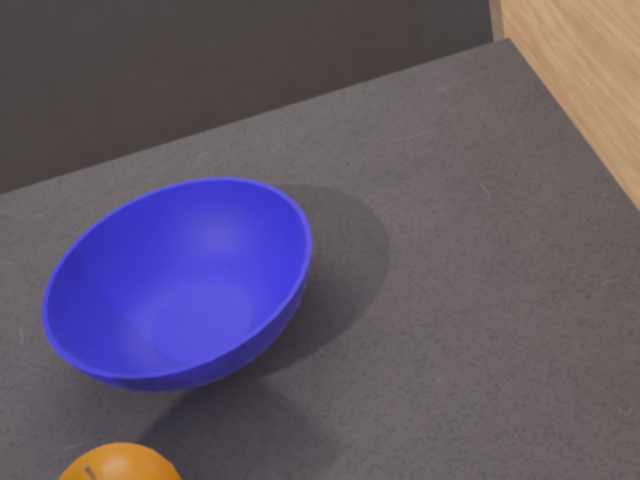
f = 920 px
(1) Where along the depth axis is the bowl seen at [180, 284], counting from the camera?
Solution: approximately 0.608 metres
(2) Could you figure out which of the surface at [622, 473] and the surface at [307, 188] is farther away?
Solution: the surface at [307, 188]
(3) How far does the surface at [190, 296] lie from the point of view of this shot?
Solution: approximately 0.599 metres
(4) Find the distance between the surface at [147, 472] and the camera.
Solution: approximately 0.438 metres
(5) Next: the surface at [155, 347] or the surface at [554, 451], which is closer to the camera?
Solution: the surface at [554, 451]
(6) Judging from the image, how far is the bowl seen at [180, 284] from the surface at [190, 296]?
Solution: approximately 0.014 metres
